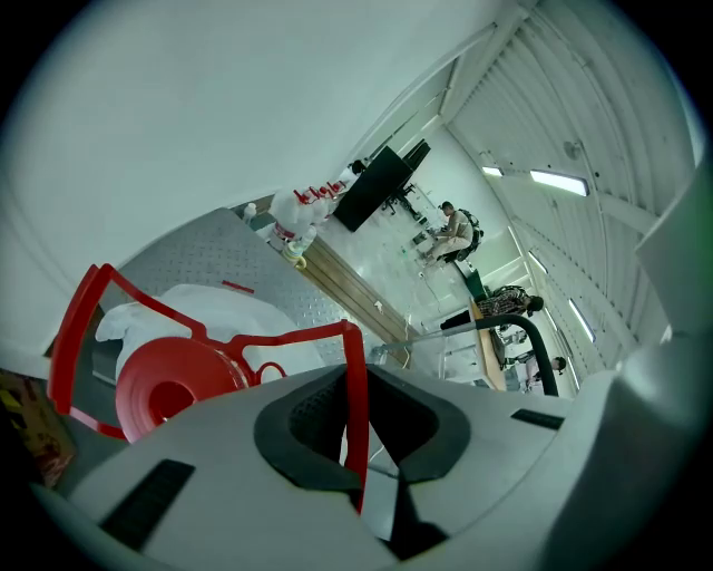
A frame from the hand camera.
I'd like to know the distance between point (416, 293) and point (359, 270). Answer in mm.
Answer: 1203 millimeters
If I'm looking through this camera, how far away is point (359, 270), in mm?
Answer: 1891 millimeters
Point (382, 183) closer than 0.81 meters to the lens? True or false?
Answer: false
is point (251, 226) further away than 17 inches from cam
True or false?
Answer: true
